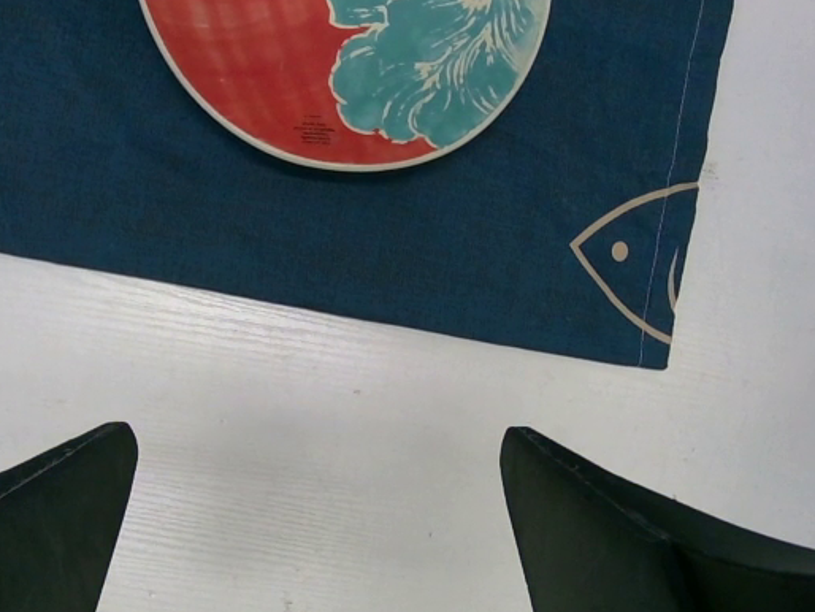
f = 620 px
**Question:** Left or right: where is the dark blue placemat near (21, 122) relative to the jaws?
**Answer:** Left.

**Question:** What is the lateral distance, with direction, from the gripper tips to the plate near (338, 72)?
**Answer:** Right: 0.3 cm.

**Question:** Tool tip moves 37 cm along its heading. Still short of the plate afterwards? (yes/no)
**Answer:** No.

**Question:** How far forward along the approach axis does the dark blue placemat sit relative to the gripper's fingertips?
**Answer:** Around 21.0 cm.

